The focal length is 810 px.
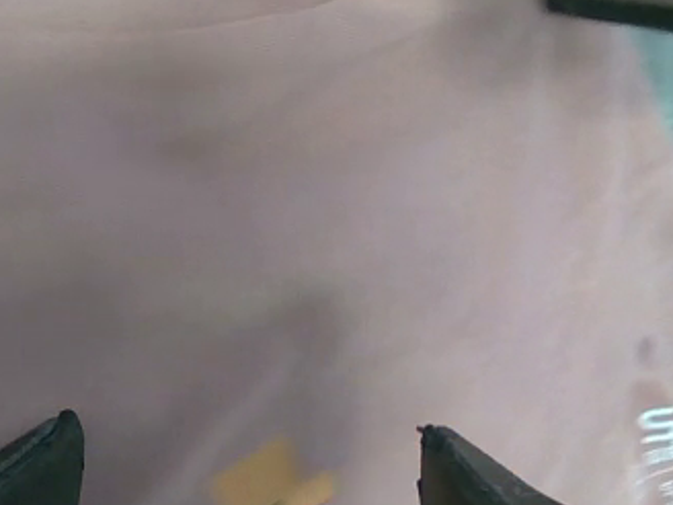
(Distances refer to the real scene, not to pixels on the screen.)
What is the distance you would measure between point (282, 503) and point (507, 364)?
0.079 meters

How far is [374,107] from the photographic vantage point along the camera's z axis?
0.198 metres

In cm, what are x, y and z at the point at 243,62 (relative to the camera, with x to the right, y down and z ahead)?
(-2.0, -4.0, 17.6)

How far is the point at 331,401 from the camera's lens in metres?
0.186

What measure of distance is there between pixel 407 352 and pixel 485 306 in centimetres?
3.0

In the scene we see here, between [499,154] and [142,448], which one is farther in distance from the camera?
[499,154]

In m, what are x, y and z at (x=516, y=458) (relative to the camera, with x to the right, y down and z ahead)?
(0.050, 0.058, 0.224)

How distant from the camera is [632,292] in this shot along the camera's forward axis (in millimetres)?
259

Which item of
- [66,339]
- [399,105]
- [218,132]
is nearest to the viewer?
[66,339]

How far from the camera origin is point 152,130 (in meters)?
0.163

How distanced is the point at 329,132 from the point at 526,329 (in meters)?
0.083

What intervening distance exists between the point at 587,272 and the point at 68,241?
15.7 centimetres

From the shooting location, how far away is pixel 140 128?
0.161 metres

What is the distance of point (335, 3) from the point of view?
0.192 meters

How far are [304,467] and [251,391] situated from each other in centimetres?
2.3

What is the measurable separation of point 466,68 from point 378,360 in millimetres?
80

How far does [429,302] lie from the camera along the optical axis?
206 millimetres

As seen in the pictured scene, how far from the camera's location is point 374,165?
197 mm

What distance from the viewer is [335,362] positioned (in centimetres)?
18.7

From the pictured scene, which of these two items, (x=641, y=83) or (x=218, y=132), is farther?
(x=641, y=83)

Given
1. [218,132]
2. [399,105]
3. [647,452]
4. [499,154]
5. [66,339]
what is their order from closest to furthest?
[66,339] < [218,132] < [399,105] < [499,154] < [647,452]

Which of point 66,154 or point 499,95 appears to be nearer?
point 66,154

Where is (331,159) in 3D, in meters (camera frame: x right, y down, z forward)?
(-0.002, -0.021, 0.189)
